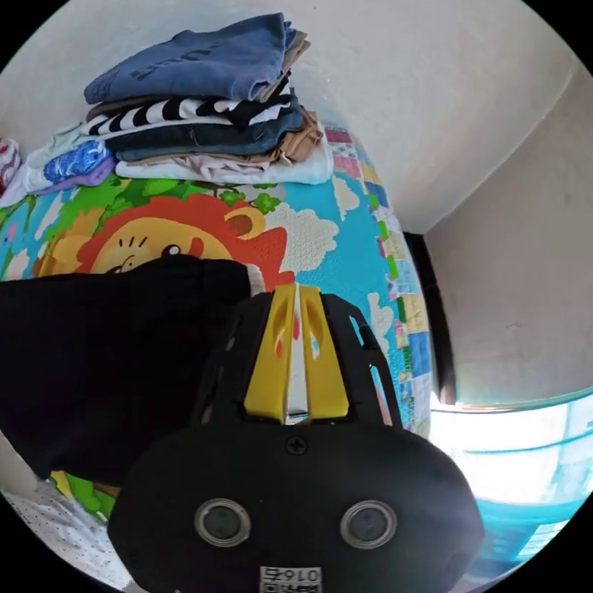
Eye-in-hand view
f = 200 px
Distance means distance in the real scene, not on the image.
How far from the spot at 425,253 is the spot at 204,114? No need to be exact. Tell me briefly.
That's roughly 196 cm.
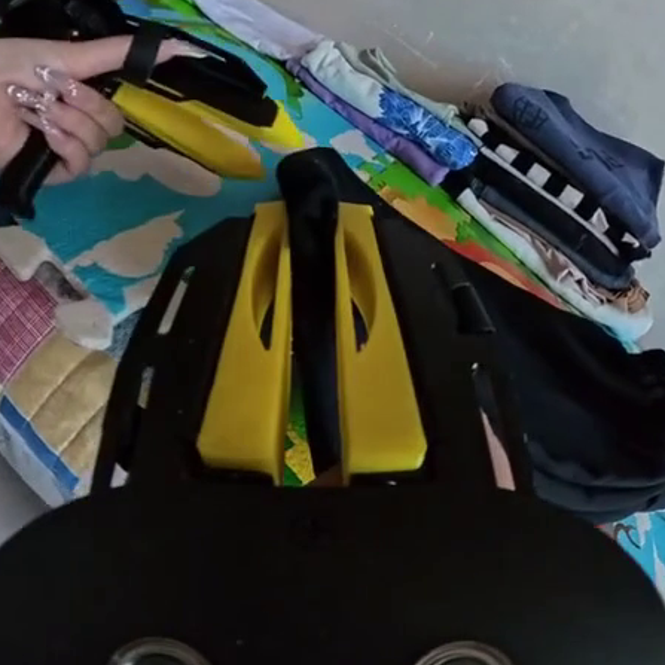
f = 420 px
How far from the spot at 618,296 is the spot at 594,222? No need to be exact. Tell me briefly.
That's roughly 22 cm.
